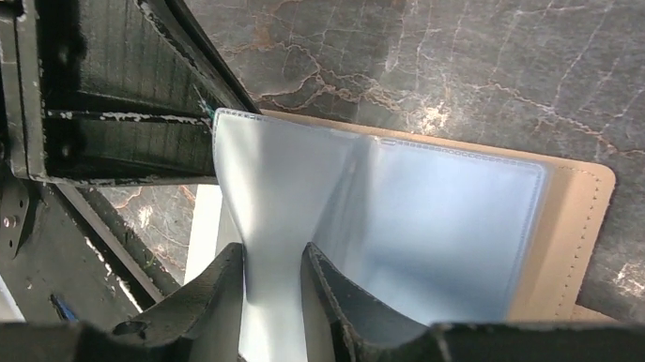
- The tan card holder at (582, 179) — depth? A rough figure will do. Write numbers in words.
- five inches
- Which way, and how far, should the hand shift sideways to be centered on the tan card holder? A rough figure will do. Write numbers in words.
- four inches to the right
